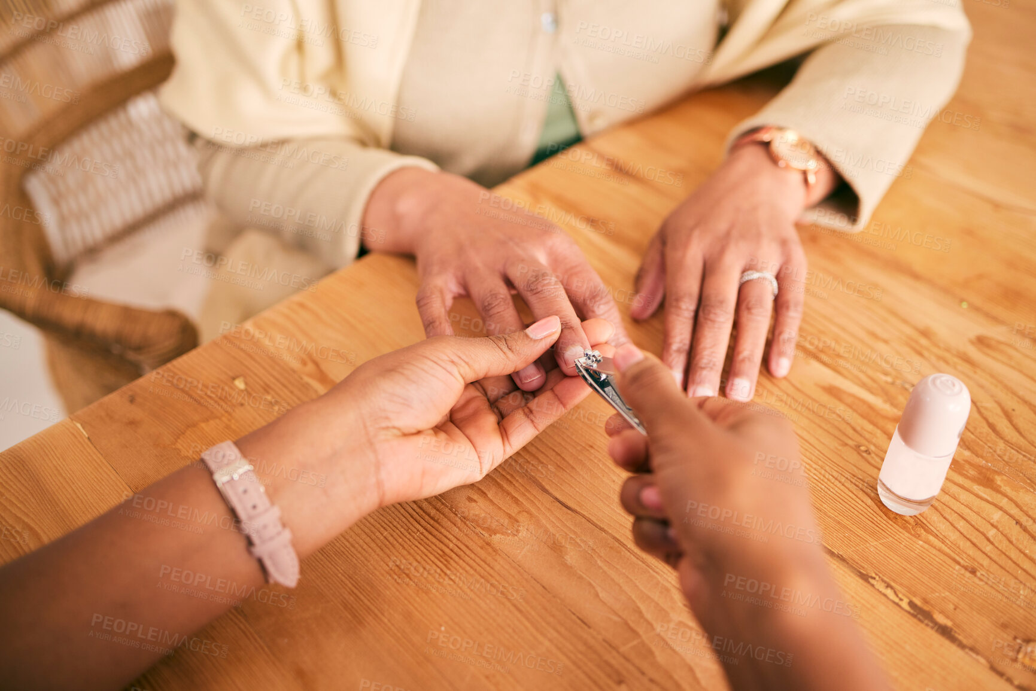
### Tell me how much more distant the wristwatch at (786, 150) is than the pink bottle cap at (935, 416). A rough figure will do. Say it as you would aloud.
seven inches

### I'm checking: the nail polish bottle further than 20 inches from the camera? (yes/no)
no

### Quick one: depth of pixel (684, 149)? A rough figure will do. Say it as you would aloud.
twenty-two inches

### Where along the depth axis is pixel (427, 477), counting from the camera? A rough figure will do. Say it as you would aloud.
fourteen inches

